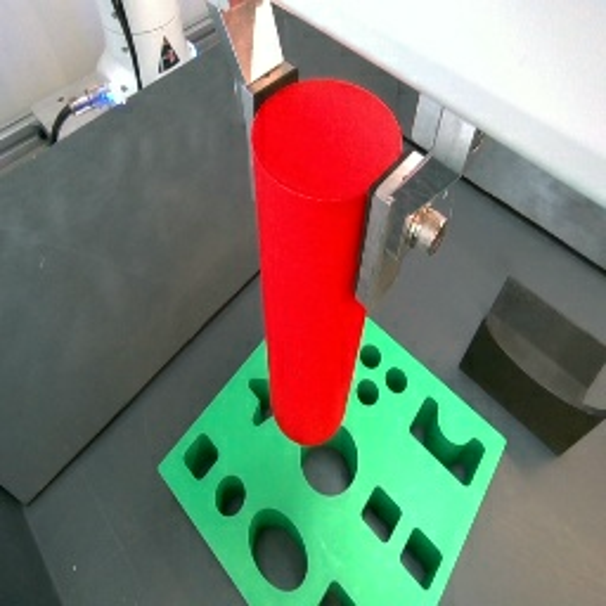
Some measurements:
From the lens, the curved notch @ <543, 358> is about 41 centimetres away.
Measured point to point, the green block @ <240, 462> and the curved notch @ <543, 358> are 34 centimetres apart.
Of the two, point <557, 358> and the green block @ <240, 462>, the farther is point <557, 358>.
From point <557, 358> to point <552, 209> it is 20 centimetres.
